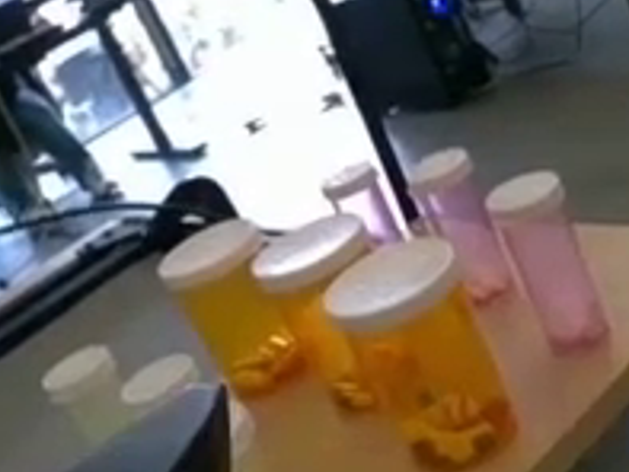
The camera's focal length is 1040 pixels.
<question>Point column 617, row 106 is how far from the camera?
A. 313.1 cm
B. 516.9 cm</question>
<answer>A</answer>
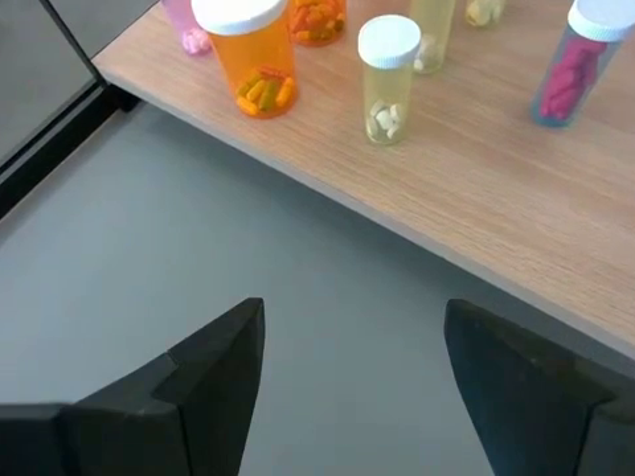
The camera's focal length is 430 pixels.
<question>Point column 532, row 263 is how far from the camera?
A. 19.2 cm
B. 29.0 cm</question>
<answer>A</answer>
